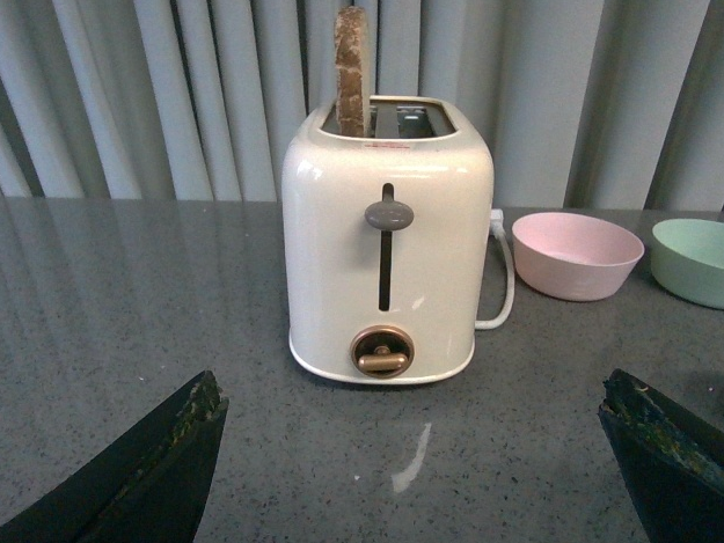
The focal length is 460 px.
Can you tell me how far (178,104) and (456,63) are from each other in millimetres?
342

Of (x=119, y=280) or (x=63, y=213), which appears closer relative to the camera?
(x=119, y=280)

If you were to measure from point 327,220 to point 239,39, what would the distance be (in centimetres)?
39.0

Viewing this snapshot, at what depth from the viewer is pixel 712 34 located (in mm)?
532

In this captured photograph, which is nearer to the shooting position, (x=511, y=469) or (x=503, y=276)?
(x=511, y=469)

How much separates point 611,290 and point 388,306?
0.252m

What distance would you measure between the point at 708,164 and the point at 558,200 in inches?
7.44

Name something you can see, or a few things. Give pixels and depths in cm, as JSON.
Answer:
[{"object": "bread slice", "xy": [351, 71], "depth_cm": 29.6}]

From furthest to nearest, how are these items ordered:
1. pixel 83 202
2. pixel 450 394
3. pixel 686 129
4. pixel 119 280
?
pixel 83 202 → pixel 686 129 → pixel 119 280 → pixel 450 394

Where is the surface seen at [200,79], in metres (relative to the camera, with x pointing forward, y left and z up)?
(0.558, 0.193, 0.231)

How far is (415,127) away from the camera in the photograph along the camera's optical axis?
402 millimetres

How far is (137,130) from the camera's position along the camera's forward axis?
619 millimetres

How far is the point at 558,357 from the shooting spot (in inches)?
13.80

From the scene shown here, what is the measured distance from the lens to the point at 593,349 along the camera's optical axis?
36.0 centimetres

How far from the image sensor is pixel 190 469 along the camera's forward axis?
0.272 ft

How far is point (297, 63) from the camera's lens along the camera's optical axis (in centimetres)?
55.1

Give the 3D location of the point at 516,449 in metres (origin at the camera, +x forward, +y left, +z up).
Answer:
(0.272, -0.092, -0.106)

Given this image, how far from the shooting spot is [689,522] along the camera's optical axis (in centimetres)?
7.5
